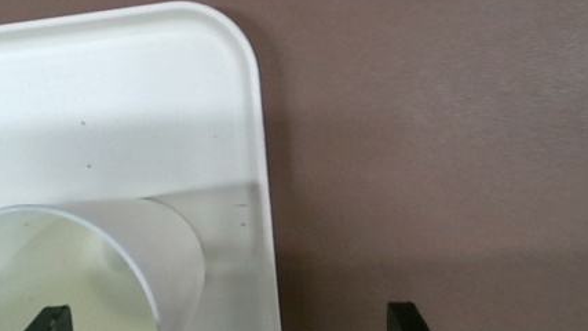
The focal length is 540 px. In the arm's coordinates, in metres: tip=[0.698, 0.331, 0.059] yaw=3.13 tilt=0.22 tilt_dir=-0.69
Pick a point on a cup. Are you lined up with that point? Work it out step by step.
Cup: at (149, 295)
Going straight down, the gripper lands at: (261, 265)
Offset right in the picture ≈ -0.018 m
Offset up in the picture ≈ 0.010 m, ignoring height (the point only appears below the landing spot because of the viewpoint)
Picture right, in the arm's axes = (cos(yaw), sin(yaw)) = (cos(3.13), sin(3.13)) = (-1.000, 0.012)
Picture up, in the arm's axes = (-sin(yaw), cos(yaw)) = (-0.012, -1.000)
Move = offset right × picture right + offset up × picture up = -0.018 × (-1.000, 0.012) + 0.010 × (-0.012, -1.000) = (0.018, -0.010) m
New position = tip + move = (0.698, 0.331) + (0.018, -0.010) = (0.716, 0.321) m
Length of the move = √(0.018² + (-0.010)²) = 0.021 m
Lined up (within 0.02 m)? 0.021 ≥ 0.02, so no
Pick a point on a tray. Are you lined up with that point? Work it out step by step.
Tray: at (128, 102)
Going straight down, the gripper lands at: (261, 265)
Offset right in the picture ≈ -0.057 m
Offset up in the picture ≈ 0.068 m
Picture right, in the arm's axes = (cos(yaw), sin(yaw)) = (cos(3.13), sin(3.13)) = (-1.000, 0.012)
Picture up, in the arm's axes = (-sin(yaw), cos(yaw)) = (-0.012, -1.000)
Move = offset right × picture right + offset up × picture up = -0.057 × (-1.000, 0.012) + 0.068 × (-0.012, -1.000) = (0.056, -0.069) m
New position = tip + move = (0.698, 0.331) + (0.056, -0.069) = (0.754, 0.262) m
Length of the move = √(0.056² + (-0.069)²) = 0.089 m
Lined up (within 0.02 m)? 0.089 ≥ 0.02, so no
